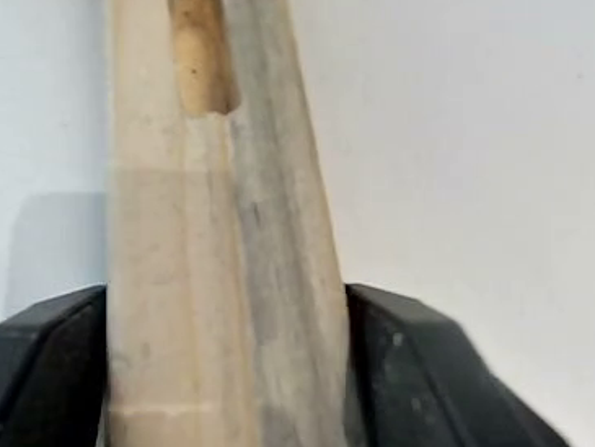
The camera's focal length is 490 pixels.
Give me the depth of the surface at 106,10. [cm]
About 10.7 cm.

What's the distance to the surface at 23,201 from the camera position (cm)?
About 10.8 cm.

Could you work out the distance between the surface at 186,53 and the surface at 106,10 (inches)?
It's about 0.8 in.

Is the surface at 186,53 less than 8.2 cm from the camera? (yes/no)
no

